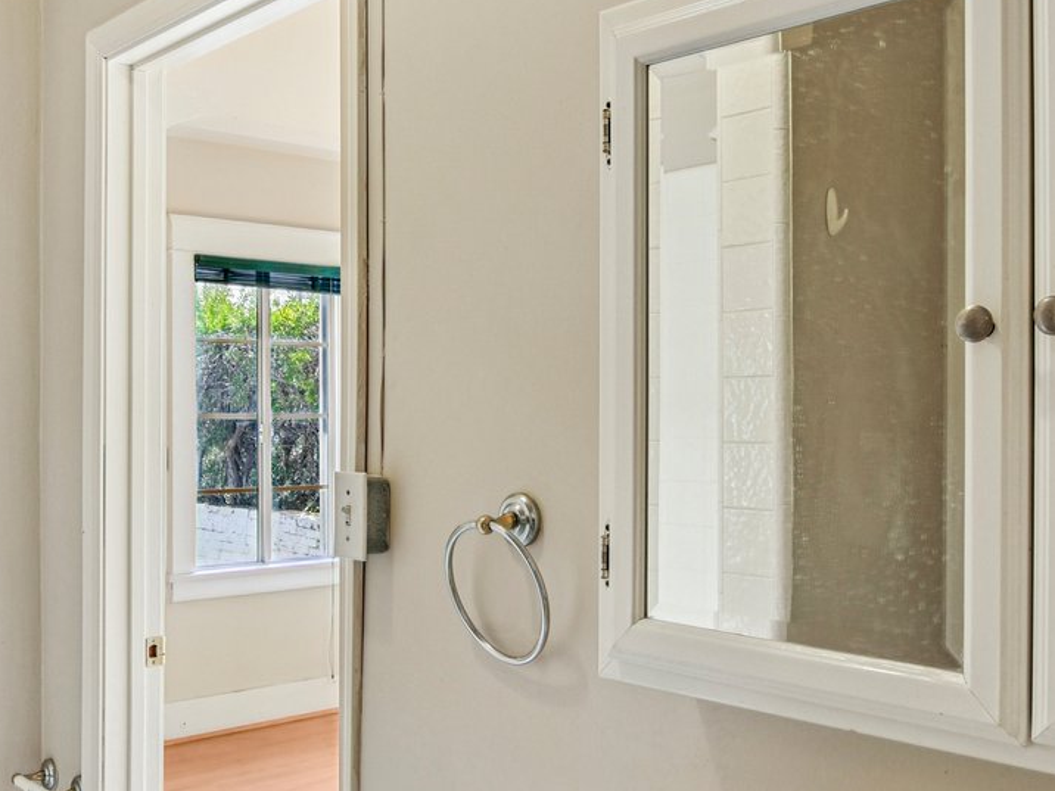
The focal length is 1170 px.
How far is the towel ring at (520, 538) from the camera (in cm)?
134.1
